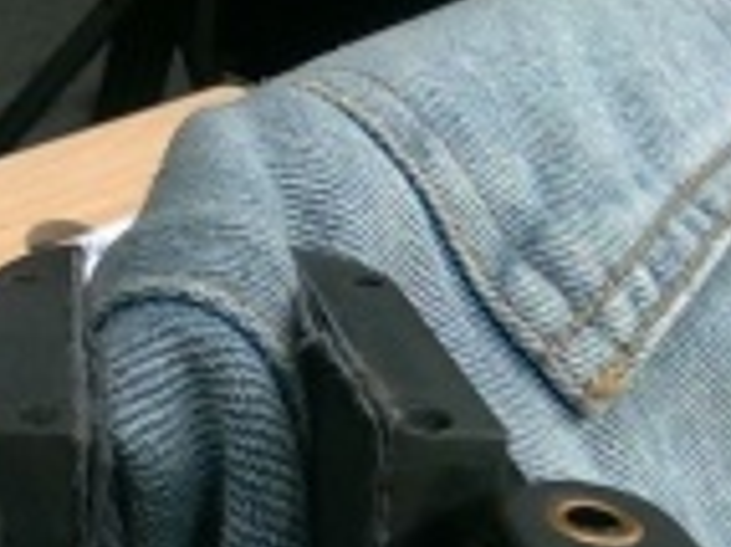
What depth would a depth sensor at the camera report for point column 610, row 2? Spell it out.
seven inches
How far from the camera would you say point column 237, row 385 is? Spell it out.
four inches
Could you estimate how far point column 493, row 283 is from the camera? Spell it out.
five inches
For this image, determine the depth of point column 74, row 176. Spell it out.
twenty-six inches
Please tell me the depth of point column 656, row 442 as seen from the camera. Spell it out.
six inches
